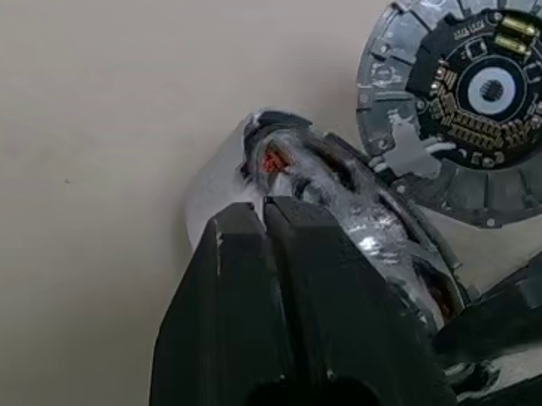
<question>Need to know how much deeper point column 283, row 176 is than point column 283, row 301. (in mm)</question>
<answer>73</answer>
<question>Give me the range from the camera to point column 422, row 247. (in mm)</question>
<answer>153</answer>
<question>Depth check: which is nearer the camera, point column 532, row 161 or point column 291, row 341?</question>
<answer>point column 291, row 341</answer>
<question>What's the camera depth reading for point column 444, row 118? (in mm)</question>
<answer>175</answer>
